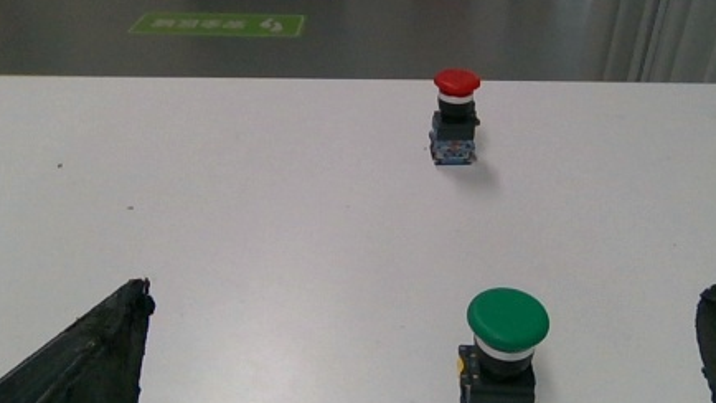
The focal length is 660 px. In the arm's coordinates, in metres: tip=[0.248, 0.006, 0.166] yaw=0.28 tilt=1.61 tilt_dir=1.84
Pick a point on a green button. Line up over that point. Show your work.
Green button: pixel (504, 364)
Going straight down, the gripper lands: below the picture
Gap right in the picture ≈ 0.055 m
Gap up in the picture ≈ 0.142 m
Picture right, in the arm's axes = (cos(yaw), sin(yaw)) = (cos(0.28), sin(0.28)) = (0.961, 0.276)
Picture up, in the arm's axes = (-sin(yaw), cos(yaw)) = (-0.276, 0.961)
Move = gap right · picture right + gap up · picture up = 0.055 · (0.961, 0.276) + 0.142 · (-0.276, 0.961) = (0.014, 0.152) m
New position = tip + move = (0.248, 0.006) + (0.014, 0.152) = (0.262, 0.158) m
Distance to move = √(0.014² + 0.152²) = 0.153 m
Lined up before the move (within 0.02 m)? 0.153 ≥ 0.02, so no
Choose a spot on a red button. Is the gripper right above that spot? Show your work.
Red button: pixel (454, 116)
Going straight down, the gripper lands: below the picture
Gap right in the picture ≈ 0.069 m
Gap up in the picture ≈ 0.414 m
Picture right, in the arm's axes = (cos(yaw), sin(yaw)) = (cos(0.28), sin(0.28)) = (0.961, 0.276)
Picture up, in the arm's axes = (-sin(yaw), cos(yaw)) = (-0.276, 0.961)
Move = gap right · picture right + gap up · picture up = 0.069 · (0.961, 0.276) + 0.414 · (-0.276, 0.961) = (-0.048, 0.417) m
New position = tip + move = (0.248, 0.006) + (-0.048, 0.417) = (0.200, 0.423) m
Distance to move = √((-0.048)² + 0.417²) = 0.420 m
Lined up (within 0.02 m)? 0.420 ≥ 0.02, so no
